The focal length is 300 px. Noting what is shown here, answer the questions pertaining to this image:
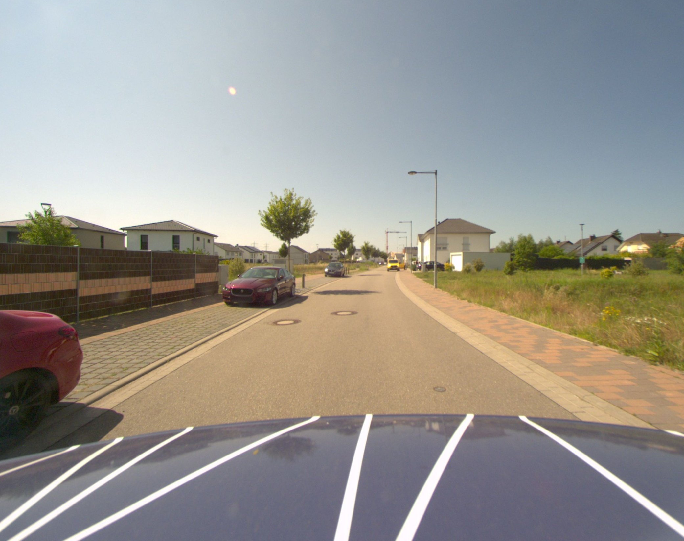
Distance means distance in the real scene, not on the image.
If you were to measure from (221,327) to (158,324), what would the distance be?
1694 mm

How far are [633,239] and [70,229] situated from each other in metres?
87.2

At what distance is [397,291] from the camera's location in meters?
16.6

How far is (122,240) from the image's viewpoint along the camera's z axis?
5598 cm

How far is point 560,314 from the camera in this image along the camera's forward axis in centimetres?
769

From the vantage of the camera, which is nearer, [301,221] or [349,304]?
[349,304]

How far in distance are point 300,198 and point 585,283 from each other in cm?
1757

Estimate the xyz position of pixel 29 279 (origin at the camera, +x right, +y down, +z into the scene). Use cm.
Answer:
(-646, 17, 693)

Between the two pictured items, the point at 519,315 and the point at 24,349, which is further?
the point at 519,315

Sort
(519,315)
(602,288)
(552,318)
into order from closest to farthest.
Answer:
1. (552,318)
2. (519,315)
3. (602,288)

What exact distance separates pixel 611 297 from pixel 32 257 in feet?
77.5

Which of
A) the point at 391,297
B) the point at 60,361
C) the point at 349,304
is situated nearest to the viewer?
the point at 60,361

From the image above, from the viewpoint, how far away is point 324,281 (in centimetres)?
2579

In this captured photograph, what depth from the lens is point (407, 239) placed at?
190 ft

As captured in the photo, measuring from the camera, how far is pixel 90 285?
830cm

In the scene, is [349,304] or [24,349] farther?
[349,304]

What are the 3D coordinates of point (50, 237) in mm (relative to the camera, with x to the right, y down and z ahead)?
(-16778, -1934, 19183)

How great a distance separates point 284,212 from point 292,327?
954 cm

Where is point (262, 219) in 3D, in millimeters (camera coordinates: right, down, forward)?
(-4123, -2781, 16573)

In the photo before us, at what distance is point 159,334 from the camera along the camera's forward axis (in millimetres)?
7508

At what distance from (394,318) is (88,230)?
179 ft

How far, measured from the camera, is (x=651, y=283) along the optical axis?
56.3 ft

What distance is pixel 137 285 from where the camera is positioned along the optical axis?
9.92m
